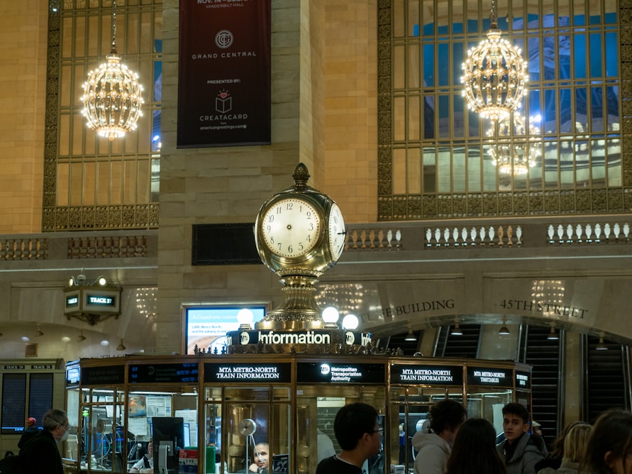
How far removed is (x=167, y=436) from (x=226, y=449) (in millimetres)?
508

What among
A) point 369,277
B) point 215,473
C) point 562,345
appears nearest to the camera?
point 215,473

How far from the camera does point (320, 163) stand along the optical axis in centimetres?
1791

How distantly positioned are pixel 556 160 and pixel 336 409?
15757 millimetres

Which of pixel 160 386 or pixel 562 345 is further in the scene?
pixel 562 345

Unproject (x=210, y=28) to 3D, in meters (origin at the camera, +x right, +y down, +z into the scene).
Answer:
(-1.54, -3.03, 16.27)

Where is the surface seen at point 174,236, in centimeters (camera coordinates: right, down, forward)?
(-205, -1, 1618)

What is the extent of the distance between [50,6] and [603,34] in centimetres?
1154

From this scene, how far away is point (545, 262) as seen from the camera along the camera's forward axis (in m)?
16.2

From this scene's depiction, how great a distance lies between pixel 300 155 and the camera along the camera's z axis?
1601 cm

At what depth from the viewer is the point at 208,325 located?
52.4 feet

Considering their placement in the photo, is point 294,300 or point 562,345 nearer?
point 294,300

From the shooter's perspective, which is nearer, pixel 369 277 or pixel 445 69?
pixel 369 277

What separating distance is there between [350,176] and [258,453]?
15.9m

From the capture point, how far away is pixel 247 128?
1598cm

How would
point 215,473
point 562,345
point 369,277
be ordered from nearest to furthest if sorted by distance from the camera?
point 215,473
point 369,277
point 562,345

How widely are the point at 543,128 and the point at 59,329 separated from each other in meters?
10.0

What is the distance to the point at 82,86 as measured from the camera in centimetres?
2106

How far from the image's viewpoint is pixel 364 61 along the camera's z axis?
74.0 feet

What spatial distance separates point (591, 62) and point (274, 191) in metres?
8.76

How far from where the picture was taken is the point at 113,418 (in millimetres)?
7412

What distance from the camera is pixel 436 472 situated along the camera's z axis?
5010mm

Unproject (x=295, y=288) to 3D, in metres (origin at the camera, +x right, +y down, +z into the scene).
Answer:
(-0.13, 0.33, 7.19)
